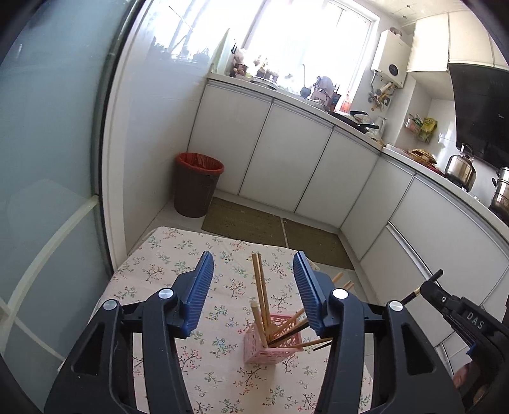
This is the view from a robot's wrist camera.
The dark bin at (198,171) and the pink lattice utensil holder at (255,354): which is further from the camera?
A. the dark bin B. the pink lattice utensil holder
A.
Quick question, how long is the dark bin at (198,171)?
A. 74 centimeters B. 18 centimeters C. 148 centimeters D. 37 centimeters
D.
